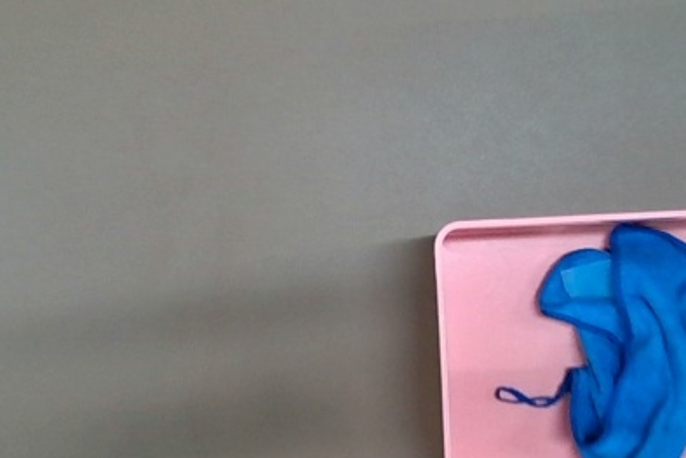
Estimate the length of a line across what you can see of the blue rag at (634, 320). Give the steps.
True size ≈ 16.2 cm
Endpoints: (578, 449), (671, 235)
Size in pixels = √((671 - 578)² + (449 - 235)²) = 233 px
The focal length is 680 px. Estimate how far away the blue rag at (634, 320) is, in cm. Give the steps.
Depth = focal length × true size / size in pixels = 680 × 16.2 / 233 = 47.3 cm
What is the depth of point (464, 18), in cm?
46.3
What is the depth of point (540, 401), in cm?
49.4
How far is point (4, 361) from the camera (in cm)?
51.3
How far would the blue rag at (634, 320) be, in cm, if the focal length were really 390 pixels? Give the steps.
Depth = focal length × true size / size in pixels = 390 × 16.2 / 233 = 27.1 cm
